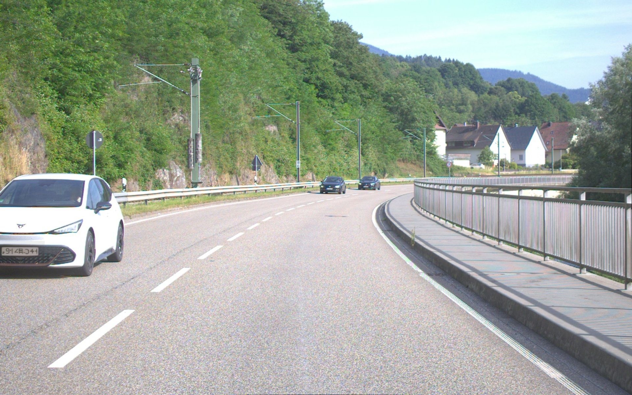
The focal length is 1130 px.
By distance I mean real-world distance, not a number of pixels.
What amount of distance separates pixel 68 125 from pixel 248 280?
167ft

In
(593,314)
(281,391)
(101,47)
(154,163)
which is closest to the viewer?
(281,391)

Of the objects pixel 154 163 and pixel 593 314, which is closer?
pixel 593 314

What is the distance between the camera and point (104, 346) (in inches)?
399

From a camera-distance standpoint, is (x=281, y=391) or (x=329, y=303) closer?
(x=281, y=391)

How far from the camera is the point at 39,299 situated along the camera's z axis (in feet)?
44.9

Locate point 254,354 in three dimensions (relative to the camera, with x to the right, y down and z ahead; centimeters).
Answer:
(-51, 138, 972)

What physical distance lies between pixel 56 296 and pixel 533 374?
7.21 metres

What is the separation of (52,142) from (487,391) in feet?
171

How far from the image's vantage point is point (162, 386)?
26.9ft

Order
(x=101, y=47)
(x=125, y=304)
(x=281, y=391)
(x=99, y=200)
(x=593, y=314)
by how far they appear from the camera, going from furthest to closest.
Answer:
(x=101, y=47), (x=99, y=200), (x=125, y=304), (x=593, y=314), (x=281, y=391)

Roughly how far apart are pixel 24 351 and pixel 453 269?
418 inches

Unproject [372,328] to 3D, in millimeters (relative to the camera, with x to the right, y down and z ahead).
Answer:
(603, 1375, 11596)

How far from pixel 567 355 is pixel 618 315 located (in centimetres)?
151

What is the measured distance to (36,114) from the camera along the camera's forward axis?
57129mm

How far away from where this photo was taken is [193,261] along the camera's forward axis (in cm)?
1972

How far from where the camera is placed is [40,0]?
206 ft

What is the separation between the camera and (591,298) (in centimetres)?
1267

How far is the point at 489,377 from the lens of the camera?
865 cm

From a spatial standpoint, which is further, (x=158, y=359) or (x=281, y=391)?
(x=158, y=359)

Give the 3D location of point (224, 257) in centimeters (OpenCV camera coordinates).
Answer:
(-165, 118, 2077)

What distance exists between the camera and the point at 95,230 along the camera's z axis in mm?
17482

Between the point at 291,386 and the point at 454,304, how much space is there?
5.91 m
